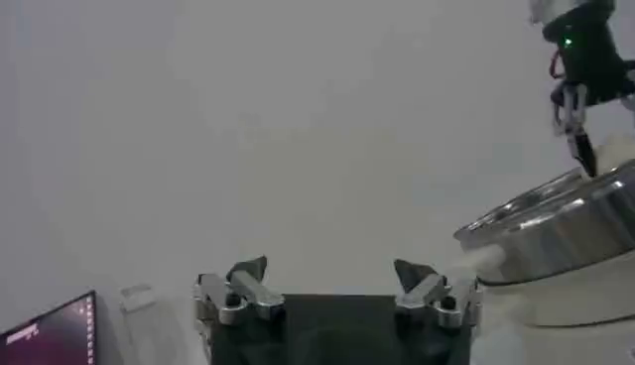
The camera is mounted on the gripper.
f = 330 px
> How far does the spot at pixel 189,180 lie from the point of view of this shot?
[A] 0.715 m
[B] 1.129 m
A
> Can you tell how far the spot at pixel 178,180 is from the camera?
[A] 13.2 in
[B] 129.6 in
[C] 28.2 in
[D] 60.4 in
C
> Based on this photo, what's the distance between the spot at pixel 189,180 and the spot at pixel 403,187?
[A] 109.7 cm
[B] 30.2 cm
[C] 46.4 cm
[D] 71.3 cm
C
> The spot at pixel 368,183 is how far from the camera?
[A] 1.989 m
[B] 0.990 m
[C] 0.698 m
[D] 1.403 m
C
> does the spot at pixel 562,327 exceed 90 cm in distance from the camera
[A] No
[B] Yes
A
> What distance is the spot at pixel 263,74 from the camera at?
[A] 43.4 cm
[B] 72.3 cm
B
